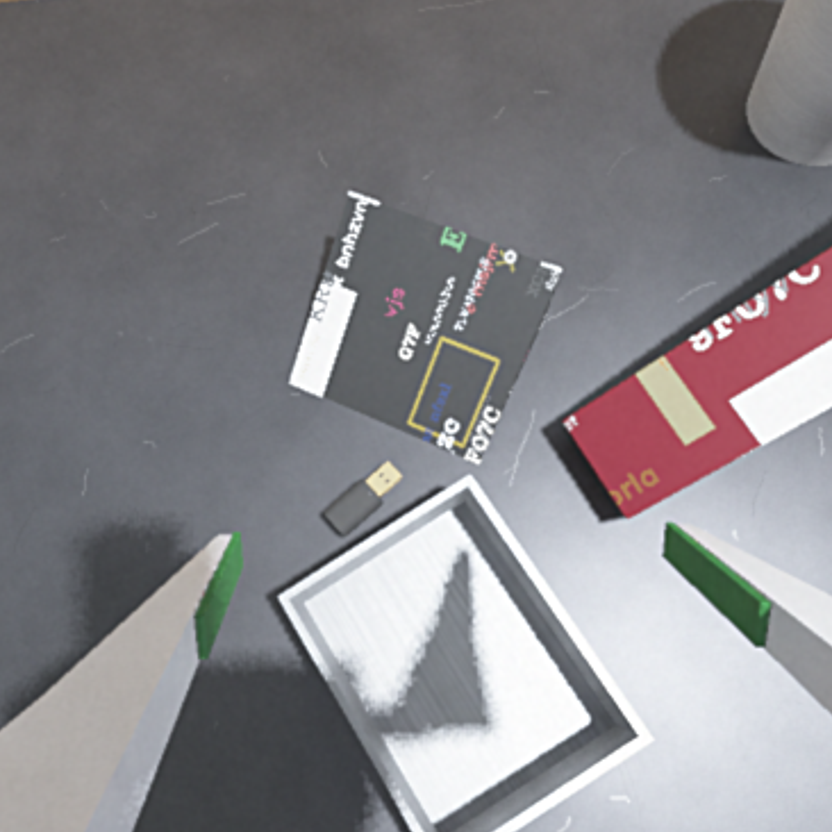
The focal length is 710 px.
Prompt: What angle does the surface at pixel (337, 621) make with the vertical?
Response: 90°.

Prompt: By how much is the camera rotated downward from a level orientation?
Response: 73°.

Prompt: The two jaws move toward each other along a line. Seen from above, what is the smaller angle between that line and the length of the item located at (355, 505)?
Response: 40°.

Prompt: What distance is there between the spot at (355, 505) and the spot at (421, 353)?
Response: 7 centimeters.

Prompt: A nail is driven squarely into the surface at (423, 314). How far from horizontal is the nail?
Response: 60°.

